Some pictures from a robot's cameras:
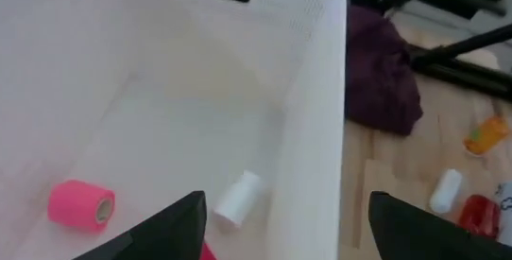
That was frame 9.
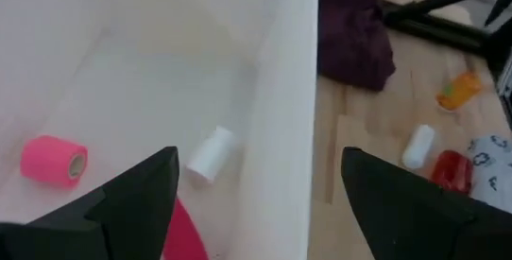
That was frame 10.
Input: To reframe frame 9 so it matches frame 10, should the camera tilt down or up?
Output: down
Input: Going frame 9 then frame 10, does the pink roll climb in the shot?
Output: yes
